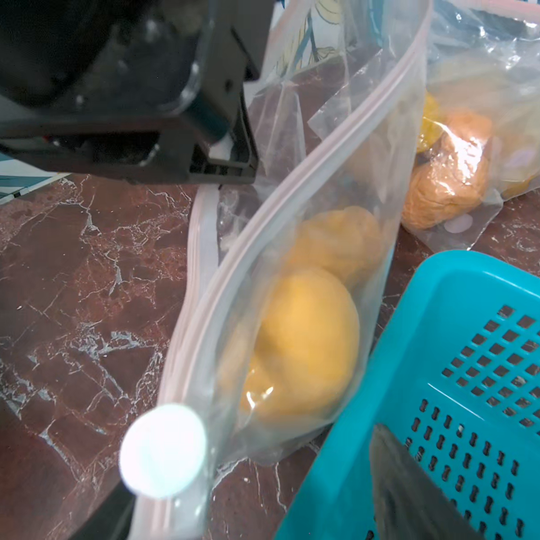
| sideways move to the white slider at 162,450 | Left: 22 mm |
